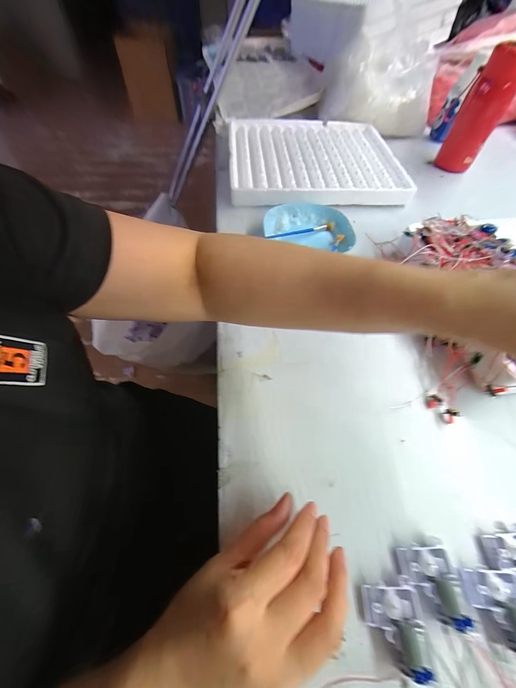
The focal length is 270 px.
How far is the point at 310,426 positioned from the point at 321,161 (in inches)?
20.26

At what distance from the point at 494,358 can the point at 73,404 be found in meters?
0.388

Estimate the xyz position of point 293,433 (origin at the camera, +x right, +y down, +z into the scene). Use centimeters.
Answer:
(3.5, 8.9, 26.9)

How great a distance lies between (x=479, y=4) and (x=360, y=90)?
0.550 metres

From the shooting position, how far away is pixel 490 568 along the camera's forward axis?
208 mm

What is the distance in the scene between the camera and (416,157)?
58.7 centimetres

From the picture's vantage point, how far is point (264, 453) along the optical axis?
0.841 feet

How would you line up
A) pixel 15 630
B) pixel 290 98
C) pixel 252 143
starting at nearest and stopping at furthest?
1. pixel 15 630
2. pixel 252 143
3. pixel 290 98

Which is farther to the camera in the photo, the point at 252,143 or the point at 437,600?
the point at 252,143

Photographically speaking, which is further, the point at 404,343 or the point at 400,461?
the point at 404,343

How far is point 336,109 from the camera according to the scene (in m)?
0.648

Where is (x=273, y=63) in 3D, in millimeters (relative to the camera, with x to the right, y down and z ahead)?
(47, -833, 802)

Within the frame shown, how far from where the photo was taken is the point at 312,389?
293 millimetres

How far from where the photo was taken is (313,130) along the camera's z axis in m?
0.617

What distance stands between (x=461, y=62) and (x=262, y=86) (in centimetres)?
52.2

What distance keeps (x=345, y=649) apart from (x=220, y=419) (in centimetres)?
18.9

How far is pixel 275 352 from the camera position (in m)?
0.313

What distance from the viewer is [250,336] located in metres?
0.324

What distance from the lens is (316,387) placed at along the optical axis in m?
0.293

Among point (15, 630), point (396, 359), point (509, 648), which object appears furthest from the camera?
point (396, 359)

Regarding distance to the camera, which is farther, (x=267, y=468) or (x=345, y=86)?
(x=345, y=86)

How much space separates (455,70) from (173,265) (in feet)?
3.278

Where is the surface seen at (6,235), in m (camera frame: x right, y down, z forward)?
(-0.149, -0.065, 0.160)
